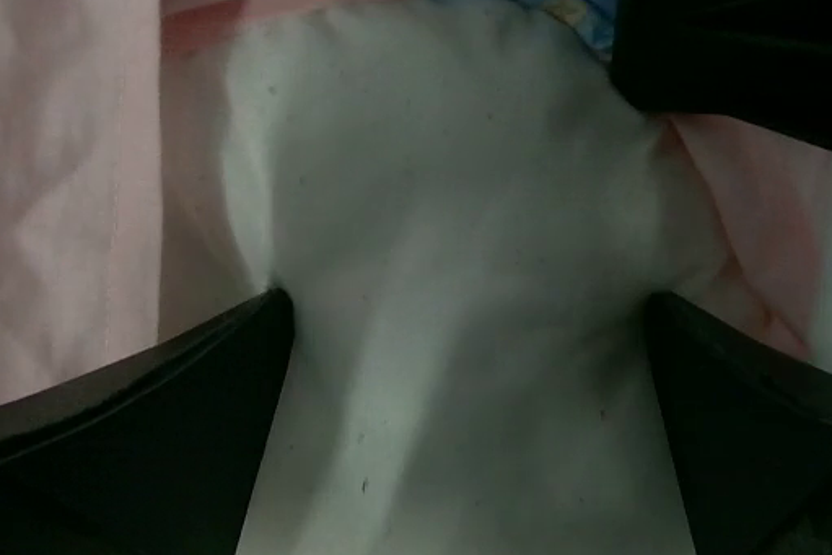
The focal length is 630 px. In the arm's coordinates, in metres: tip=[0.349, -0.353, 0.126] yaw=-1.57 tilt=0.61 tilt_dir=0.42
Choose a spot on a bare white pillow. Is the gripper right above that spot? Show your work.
Bare white pillow: pixel (463, 238)
Where the gripper would land: (470, 300)
Offset right in the image ≈ 0.000 m
Offset up in the image ≈ 0.017 m
Image right, in the arm's axes = (cos(yaw), sin(yaw)) = (cos(-1.57), sin(-1.57)) = (0.001, -1.000)
Image up, in the arm's axes = (-sin(yaw), cos(yaw)) = (1.000, 0.001)
Move = offset right · image right + offset up · image up = 0.000 · (0.001, -1.000) + 0.017 · (1.000, 0.001) = (0.017, 0.000) m
Target = tip + move = (0.349, -0.353) + (0.017, 0.000) = (0.366, -0.353) m
Distance to move = √(0.017² + 0.000²) = 0.017 m
Lined up (within 0.02 m)? 0.017 < 0.02, so yes
